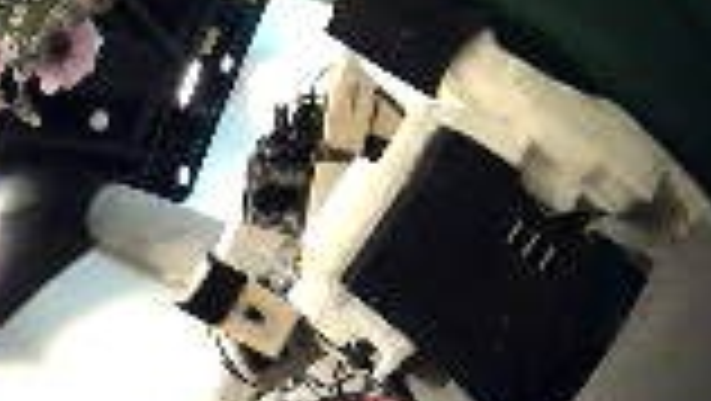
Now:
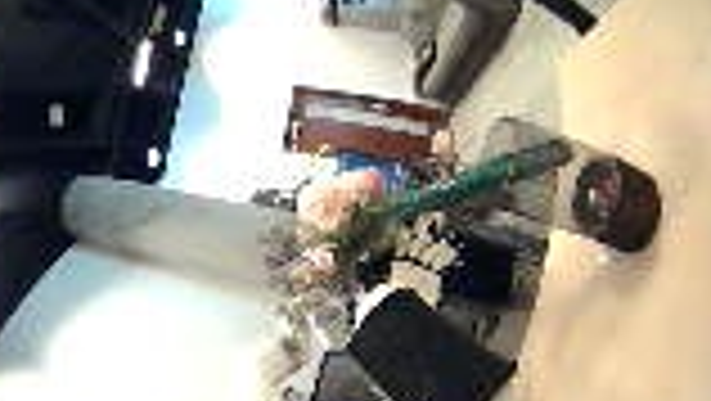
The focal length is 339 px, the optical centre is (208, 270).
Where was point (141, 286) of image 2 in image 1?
[153, 300]
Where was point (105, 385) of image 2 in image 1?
[104, 393]
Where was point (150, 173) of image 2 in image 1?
[178, 191]
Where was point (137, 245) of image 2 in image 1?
[154, 260]
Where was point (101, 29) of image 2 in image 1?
[154, 42]
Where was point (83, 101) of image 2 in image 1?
[127, 110]
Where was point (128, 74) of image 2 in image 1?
[173, 90]
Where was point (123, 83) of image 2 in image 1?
[168, 98]
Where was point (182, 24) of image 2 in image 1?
[231, 50]
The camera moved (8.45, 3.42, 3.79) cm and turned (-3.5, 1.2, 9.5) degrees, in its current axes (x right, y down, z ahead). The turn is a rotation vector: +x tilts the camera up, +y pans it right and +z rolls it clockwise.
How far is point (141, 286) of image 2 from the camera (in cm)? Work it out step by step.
Same point in image 1: (153, 300)
Lens distortion: small
With the camera's turn undone = (153, 300) rotated by (3.5, -1.2, -9.5) degrees = (150, 289)
Disparity in x = 150 - 141 = 9 px, too small to triangulate
Depth ~ 327.6 cm
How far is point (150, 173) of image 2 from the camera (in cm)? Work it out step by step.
Same point in image 1: (178, 191)
Lens distortion: small
With the camera's turn undone = (178, 191) rotated by (3.5, -1.2, -9.5) degrees = (156, 175)
Disparity in x = 156 - 150 = 6 px, too small to triangulate
Depth ~ 488.4 cm
